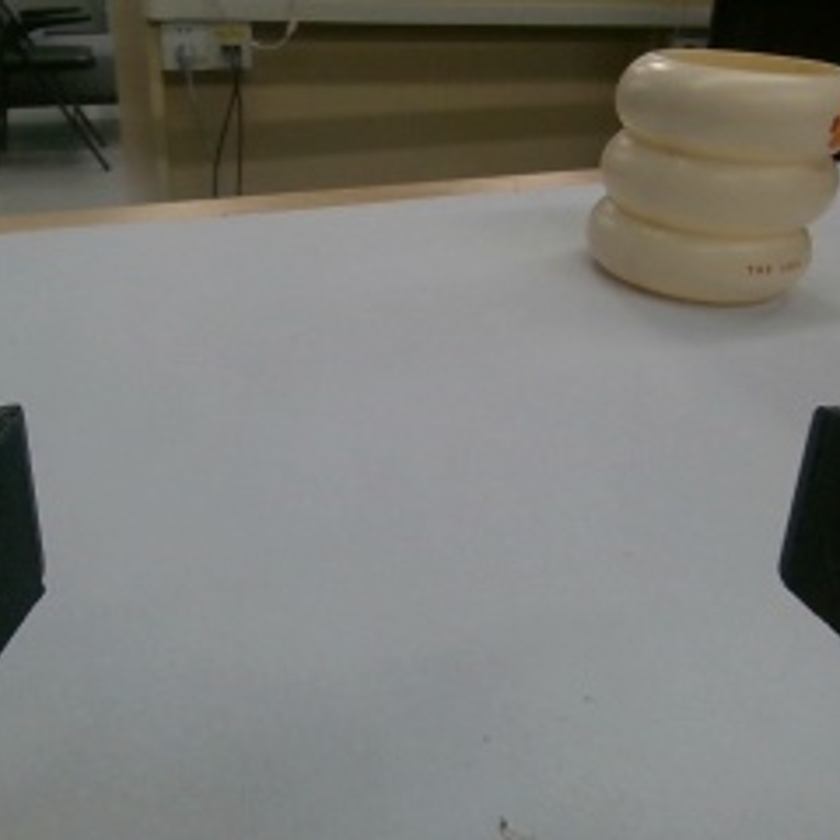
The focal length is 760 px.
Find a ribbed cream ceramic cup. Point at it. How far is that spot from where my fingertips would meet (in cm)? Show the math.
Where the fingertips would meet: at (395, 433), depth ~ 11.2 cm
Ribbed cream ceramic cup: at (740, 117), depth ~ 30.8 cm
Forward = object depth - fingertip depth = 30.8 - 11.2 = 19.6 cm
Right of the fingertips ~ 15.8 cm
Down from the fingertips ~ -12.6 cm
Straight-line distance = sqrt(forward**2 + right**2 + down**2) = sqrt(19.6**2 + 15.8**2 + (-12.6)**2) = 28.2 cm
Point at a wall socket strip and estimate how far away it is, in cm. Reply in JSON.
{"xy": [190, 43], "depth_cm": 145.2}
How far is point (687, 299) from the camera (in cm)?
35.4
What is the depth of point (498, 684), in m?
0.168
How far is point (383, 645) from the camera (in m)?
0.177
